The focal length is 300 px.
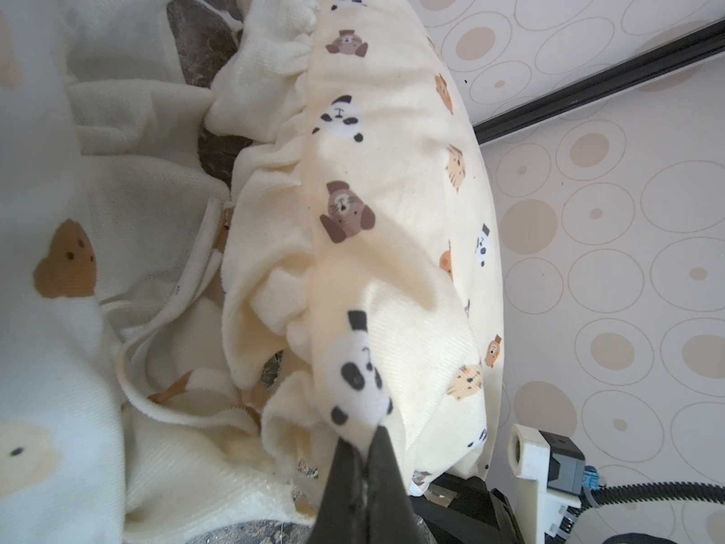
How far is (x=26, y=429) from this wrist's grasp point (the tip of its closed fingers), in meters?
0.120

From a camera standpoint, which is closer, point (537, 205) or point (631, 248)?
point (631, 248)

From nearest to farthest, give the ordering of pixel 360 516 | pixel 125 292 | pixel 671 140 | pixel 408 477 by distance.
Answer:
1. pixel 360 516
2. pixel 408 477
3. pixel 125 292
4. pixel 671 140

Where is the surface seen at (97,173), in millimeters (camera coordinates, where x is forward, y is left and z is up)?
(155, 136, 47)

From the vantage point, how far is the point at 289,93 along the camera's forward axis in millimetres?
172

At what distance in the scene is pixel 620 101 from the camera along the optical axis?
1.783ft

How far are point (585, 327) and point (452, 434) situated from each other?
518 millimetres

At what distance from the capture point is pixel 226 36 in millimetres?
249

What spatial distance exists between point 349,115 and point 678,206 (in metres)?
0.607

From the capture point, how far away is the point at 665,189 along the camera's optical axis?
0.494 meters

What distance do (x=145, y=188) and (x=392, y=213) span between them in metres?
0.147

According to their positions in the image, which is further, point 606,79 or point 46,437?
point 606,79

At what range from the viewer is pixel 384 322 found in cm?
9.6

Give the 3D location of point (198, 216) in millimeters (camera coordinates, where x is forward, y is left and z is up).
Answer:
(202, 109, 34)

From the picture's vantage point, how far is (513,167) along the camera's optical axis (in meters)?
0.653

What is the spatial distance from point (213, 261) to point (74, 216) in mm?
69

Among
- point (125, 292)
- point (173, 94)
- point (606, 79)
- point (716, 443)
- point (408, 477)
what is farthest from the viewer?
point (606, 79)

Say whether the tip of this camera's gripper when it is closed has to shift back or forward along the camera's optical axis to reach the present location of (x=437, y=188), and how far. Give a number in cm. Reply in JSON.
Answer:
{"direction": "forward", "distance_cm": 7.5}

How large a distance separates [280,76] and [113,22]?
9.6 cm

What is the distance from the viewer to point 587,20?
450 mm

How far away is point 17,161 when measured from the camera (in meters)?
0.105

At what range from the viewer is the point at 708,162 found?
0.467 m

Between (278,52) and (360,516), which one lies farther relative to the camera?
(278,52)

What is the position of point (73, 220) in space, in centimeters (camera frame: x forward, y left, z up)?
(12.8, 12.3, 2.1)

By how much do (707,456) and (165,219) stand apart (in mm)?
733

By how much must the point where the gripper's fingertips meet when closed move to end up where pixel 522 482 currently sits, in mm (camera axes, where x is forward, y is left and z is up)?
(150, -129, -108)

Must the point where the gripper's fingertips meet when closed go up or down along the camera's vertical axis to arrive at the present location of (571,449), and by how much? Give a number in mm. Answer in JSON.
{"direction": "down", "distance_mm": 76}
